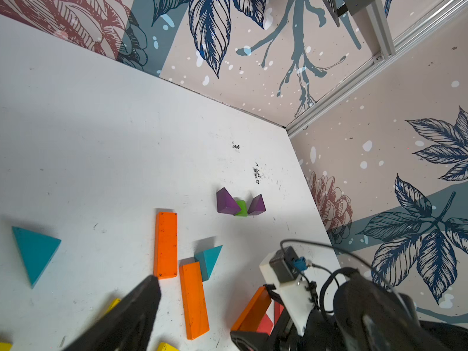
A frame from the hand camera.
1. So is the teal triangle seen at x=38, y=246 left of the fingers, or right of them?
left
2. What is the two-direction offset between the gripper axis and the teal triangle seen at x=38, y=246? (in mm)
212 left; 62 down
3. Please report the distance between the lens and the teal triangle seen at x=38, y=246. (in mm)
194
